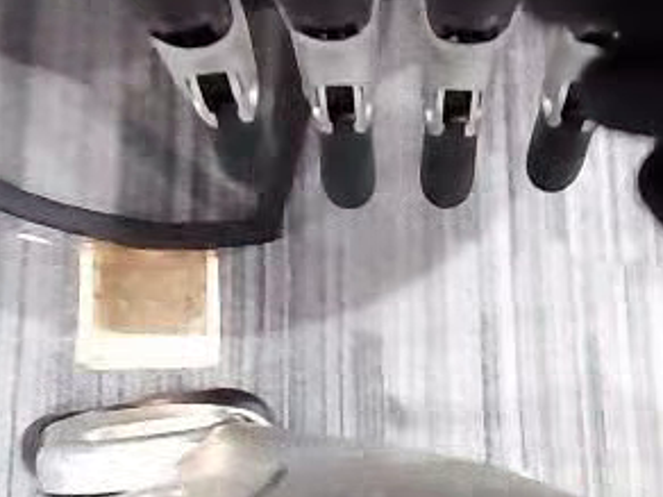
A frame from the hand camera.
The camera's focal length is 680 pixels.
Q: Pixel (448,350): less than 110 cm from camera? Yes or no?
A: Yes.
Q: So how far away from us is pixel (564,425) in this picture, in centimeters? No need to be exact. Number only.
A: 59
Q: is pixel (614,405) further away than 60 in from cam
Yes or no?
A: No.
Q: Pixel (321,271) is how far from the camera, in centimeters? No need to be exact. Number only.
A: 62
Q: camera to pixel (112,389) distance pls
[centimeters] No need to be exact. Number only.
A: 57
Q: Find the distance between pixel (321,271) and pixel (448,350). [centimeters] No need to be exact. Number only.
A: 13
